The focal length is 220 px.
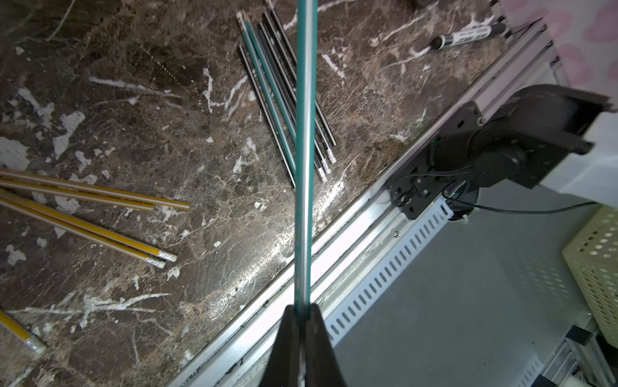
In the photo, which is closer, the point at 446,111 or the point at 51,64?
the point at 51,64

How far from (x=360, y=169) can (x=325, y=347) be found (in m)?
0.261

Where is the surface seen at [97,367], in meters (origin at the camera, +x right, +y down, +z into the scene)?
(-0.223, 0.178, 0.236)

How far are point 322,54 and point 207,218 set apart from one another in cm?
24.3

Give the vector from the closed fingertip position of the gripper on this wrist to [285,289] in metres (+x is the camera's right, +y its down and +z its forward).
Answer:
(-0.022, 0.068, 0.193)

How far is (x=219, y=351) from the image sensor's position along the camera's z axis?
0.274 m

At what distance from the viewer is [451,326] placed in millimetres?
358

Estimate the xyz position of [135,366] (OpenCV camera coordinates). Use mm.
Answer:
(-190, 184, 246)

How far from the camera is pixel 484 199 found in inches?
14.47

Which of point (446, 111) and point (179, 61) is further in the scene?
point (446, 111)

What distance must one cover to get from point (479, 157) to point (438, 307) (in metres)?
0.237

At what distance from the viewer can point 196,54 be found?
245 mm

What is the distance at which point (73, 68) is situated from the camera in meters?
0.218

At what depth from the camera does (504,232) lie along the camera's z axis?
0.380m

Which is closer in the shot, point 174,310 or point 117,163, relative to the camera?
point 117,163

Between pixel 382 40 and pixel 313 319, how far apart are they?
0.350 meters

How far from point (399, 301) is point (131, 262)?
1.182 feet

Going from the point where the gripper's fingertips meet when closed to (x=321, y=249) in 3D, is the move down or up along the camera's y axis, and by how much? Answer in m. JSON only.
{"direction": "down", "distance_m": 0.022}

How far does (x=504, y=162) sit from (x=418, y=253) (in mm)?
166

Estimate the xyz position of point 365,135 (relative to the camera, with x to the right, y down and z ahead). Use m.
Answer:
(0.089, -0.077, 0.306)

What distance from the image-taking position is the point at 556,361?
0.432m

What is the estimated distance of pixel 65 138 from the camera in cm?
21.9

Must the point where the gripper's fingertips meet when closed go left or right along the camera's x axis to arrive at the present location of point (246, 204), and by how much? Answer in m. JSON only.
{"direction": "left", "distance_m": 0.069}

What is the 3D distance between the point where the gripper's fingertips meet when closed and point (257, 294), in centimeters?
20.5

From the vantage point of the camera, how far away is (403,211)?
32.2cm
